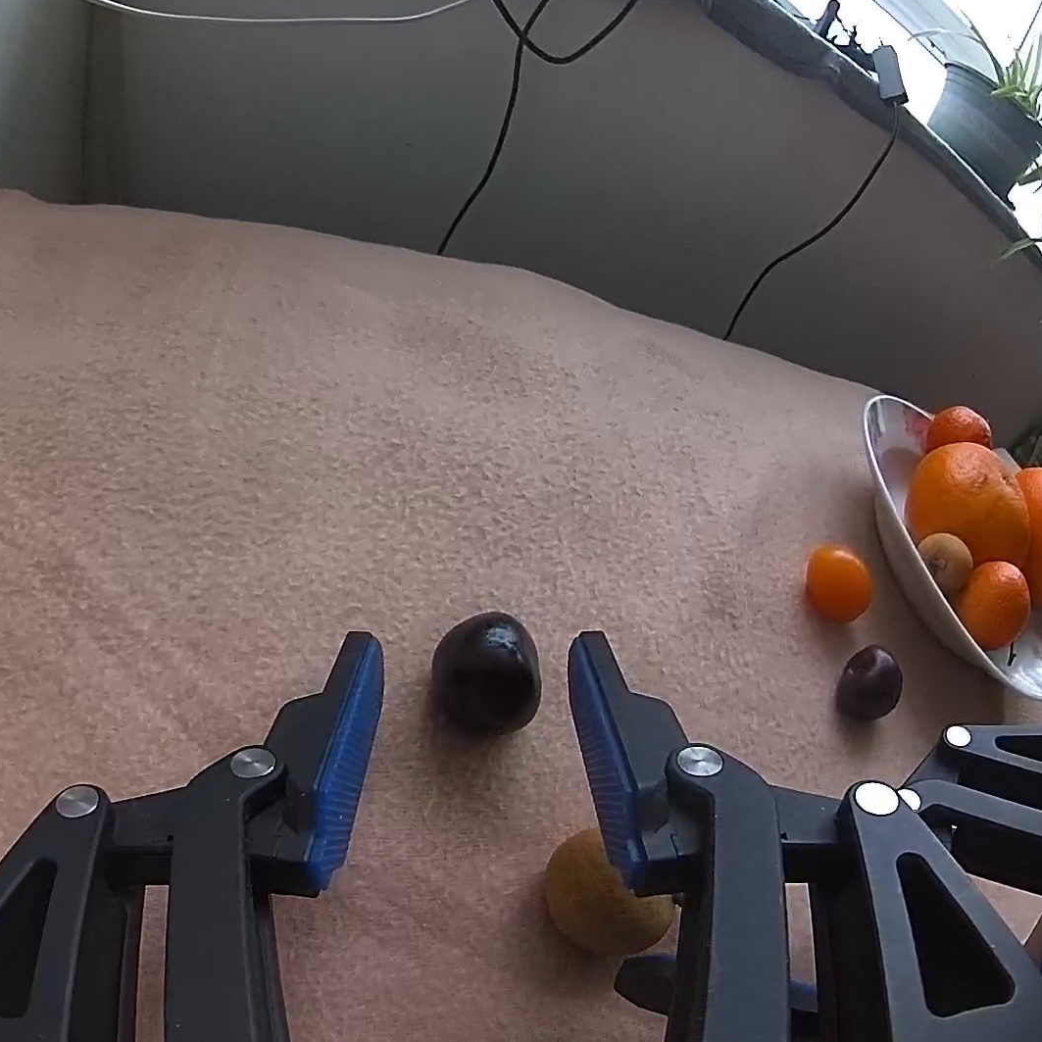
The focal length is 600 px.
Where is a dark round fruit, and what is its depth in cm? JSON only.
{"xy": [485, 683], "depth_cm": 11.9}
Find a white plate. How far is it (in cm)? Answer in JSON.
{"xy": [899, 419], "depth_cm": 26.5}
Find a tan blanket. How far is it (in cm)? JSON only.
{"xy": [82, 493], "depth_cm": 12.9}
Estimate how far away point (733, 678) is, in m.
0.16
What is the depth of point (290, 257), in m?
0.22
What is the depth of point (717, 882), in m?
0.05
